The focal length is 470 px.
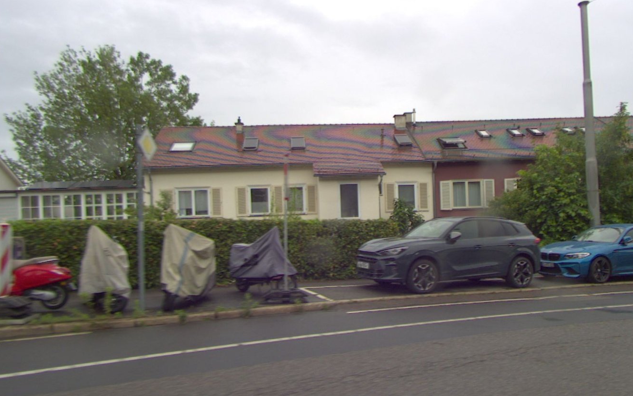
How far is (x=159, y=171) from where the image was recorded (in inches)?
929

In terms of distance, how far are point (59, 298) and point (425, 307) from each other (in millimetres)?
6161

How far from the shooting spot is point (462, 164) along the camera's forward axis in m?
24.3

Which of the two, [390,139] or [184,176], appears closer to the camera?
[184,176]

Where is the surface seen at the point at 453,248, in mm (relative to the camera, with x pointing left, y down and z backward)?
(-2920, 1040, -9872)

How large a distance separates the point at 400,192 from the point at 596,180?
9807 millimetres

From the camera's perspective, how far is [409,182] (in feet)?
79.6

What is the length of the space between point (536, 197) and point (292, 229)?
955cm

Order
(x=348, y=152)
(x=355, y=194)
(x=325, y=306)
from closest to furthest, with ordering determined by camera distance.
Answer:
(x=325, y=306) → (x=355, y=194) → (x=348, y=152)

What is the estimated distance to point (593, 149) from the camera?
16.4m

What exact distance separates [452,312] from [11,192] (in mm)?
22971

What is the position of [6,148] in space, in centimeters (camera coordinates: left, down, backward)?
(481, -73, -763)

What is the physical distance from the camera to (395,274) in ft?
30.9

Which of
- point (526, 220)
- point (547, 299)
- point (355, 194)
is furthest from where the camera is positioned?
point (355, 194)

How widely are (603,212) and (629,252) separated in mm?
4525

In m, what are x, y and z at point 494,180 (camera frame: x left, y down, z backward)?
(-9.28, -0.90, -24.28)

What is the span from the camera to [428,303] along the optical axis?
8.66 meters

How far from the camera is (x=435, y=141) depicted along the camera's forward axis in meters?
25.8

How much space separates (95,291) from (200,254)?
171cm

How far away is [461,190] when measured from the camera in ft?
79.4

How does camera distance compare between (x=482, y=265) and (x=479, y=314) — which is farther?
(x=482, y=265)

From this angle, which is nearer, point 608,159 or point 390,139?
point 608,159

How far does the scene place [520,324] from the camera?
669 centimetres
